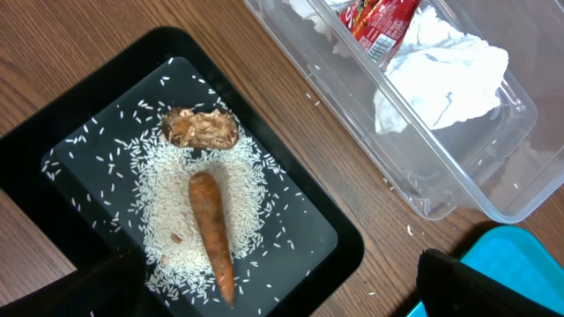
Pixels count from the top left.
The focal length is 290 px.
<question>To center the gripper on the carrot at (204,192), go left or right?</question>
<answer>left</answer>
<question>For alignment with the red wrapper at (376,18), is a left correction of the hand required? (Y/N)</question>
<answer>N</answer>
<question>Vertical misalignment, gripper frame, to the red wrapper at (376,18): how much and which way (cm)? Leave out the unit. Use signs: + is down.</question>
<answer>-7.4</answer>
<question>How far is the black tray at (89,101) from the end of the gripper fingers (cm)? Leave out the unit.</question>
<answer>24.0</answer>
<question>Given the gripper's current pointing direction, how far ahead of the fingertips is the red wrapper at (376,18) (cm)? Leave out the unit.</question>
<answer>24.3</answer>
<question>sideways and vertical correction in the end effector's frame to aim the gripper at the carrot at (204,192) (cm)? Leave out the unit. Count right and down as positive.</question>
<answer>(-6.5, 5.9)</answer>
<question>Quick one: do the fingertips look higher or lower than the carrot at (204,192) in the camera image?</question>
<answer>lower</answer>
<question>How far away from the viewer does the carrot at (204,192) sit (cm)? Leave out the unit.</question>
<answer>24.1</answer>
